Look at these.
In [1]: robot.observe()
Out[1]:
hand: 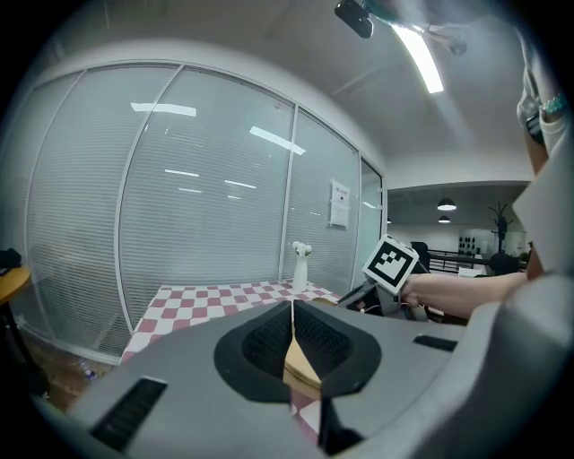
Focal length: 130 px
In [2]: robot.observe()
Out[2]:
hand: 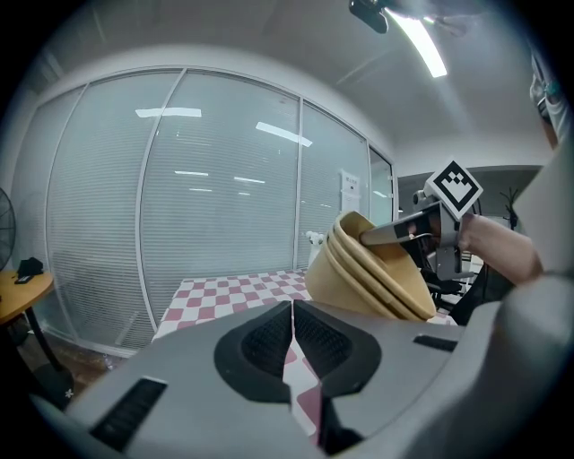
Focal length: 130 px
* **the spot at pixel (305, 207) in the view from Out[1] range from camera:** 114.7cm
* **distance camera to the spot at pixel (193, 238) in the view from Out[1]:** 71.2cm
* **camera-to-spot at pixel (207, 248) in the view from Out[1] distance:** 76.0cm
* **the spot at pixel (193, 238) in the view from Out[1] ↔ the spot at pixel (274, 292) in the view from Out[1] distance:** 59.1cm
